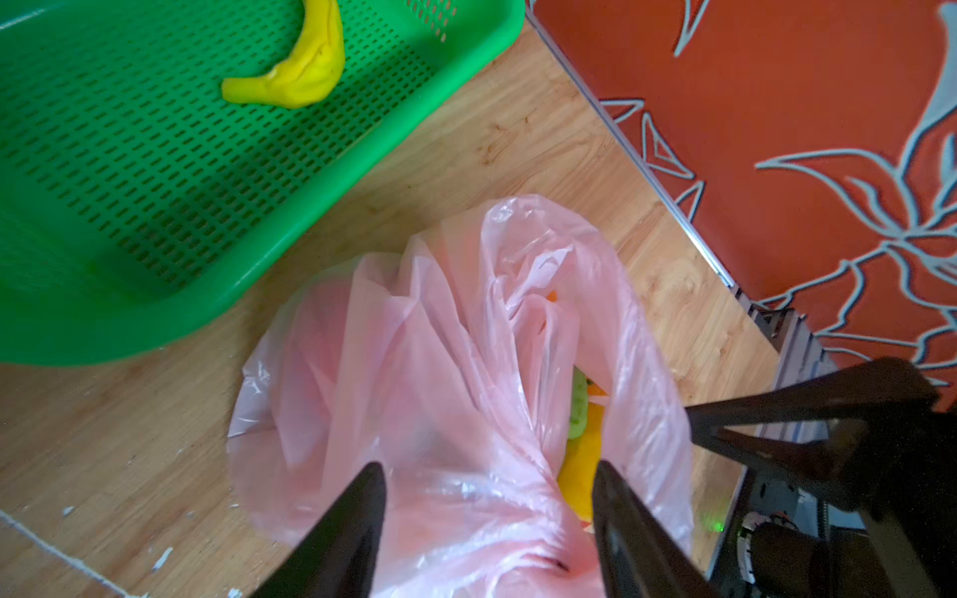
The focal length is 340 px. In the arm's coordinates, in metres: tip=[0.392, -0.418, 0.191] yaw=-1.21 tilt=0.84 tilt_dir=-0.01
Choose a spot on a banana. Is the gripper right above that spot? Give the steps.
Banana: at (304, 77)
Going straight down, the gripper lands at: (453, 464)
Error right in the image ≈ -0.089 m
Error up in the image ≈ 0.234 m
Image right, in the arm's axes = (cos(yaw), sin(yaw)) = (cos(-1.21), sin(-1.21)) = (0.353, -0.936)
Image up, in the arm's axes = (-sin(yaw), cos(yaw)) = (0.936, 0.353)
Move = error right × image right + error up × image up = -0.089 × (0.353, -0.936) + 0.234 × (0.936, 0.353) = (0.188, 0.166) m
Goal = tip + move = (0.392, -0.418) + (0.188, 0.166) = (0.580, -0.252) m
Length of the move = √(0.188² + 0.166²) = 0.251 m
Lined up (within 0.02 m)? 0.251 ≥ 0.02, so no
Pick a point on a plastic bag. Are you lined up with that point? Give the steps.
Plastic bag: at (410, 364)
Going straight down, the gripper lands at: (453, 464)
Error right in the image ≈ -0.016 m
Error up in the image ≈ 0.033 m
Image right, in the arm's axes = (cos(yaw), sin(yaw)) = (cos(-1.21), sin(-1.21)) = (0.353, -0.936)
Image up, in the arm's axes = (-sin(yaw), cos(yaw)) = (0.936, 0.353)
Move = error right × image right + error up × image up = -0.016 × (0.353, -0.936) + 0.033 × (0.936, 0.353) = (0.025, 0.027) m
Goal = tip + move = (0.392, -0.418) + (0.025, 0.027) = (0.417, -0.391) m
Length of the move = √(0.025² + 0.027²) = 0.037 m
Lined up (within 0.02 m)? 0.037 ≥ 0.02, so no
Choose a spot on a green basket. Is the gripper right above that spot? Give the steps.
Green basket: at (164, 188)
Going straight down, the gripper lands at: (453, 464)
Error right in the image ≈ -0.162 m
Error up in the image ≈ 0.147 m
Image right, in the arm's axes = (cos(yaw), sin(yaw)) = (cos(-1.21), sin(-1.21)) = (0.353, -0.936)
Image up, in the arm's axes = (-sin(yaw), cos(yaw)) = (0.936, 0.353)
Move = error right × image right + error up × image up = -0.162 × (0.353, -0.936) + 0.147 × (0.936, 0.353) = (0.080, 0.204) m
Goal = tip + move = (0.392, -0.418) + (0.080, 0.204) = (0.472, -0.214) m
Length of the move = √(0.080² + 0.204²) = 0.219 m
Lined up (within 0.02 m)? 0.219 ≥ 0.02, so no
